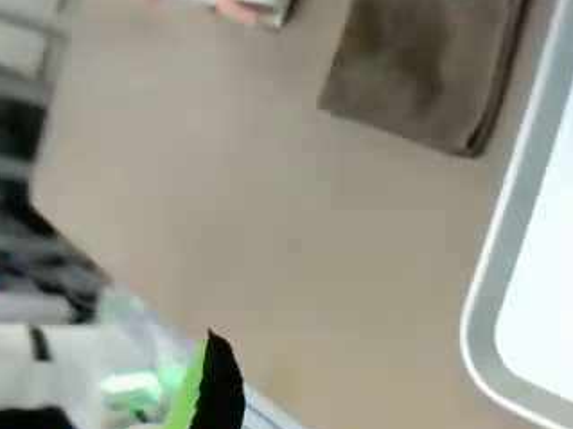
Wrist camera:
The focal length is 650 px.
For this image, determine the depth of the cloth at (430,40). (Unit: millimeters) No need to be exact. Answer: 486 millimetres
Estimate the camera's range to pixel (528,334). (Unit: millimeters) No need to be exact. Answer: 415 millimetres
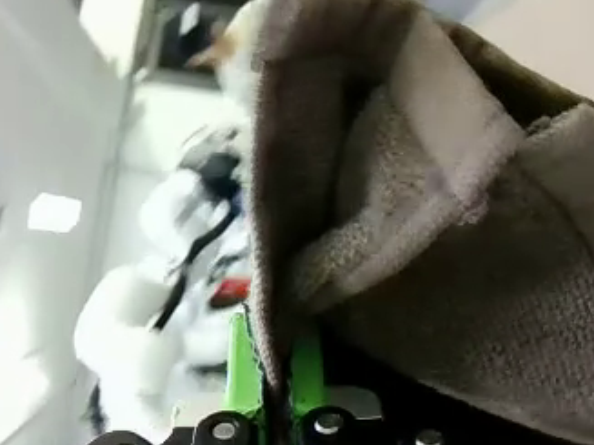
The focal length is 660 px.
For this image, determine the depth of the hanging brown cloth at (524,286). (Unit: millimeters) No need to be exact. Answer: 124 millimetres
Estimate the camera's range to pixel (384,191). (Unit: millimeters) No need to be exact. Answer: 111 millimetres
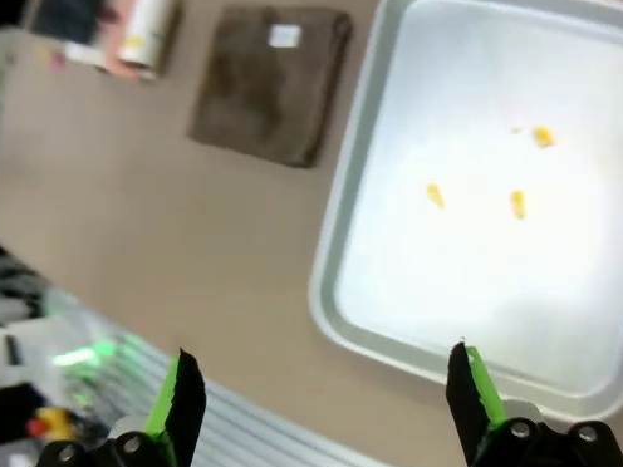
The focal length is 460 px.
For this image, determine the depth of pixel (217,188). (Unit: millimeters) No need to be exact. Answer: 501 millimetres
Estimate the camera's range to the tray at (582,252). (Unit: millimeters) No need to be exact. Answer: 336 millimetres
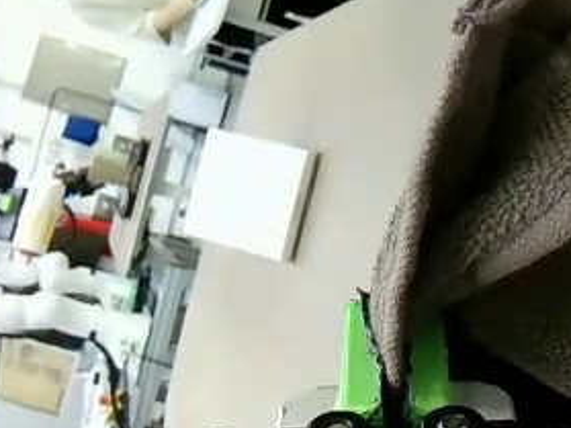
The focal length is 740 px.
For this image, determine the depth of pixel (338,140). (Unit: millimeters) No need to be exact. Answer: 651 millimetres
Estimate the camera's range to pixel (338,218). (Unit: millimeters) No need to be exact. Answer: 604 millimetres
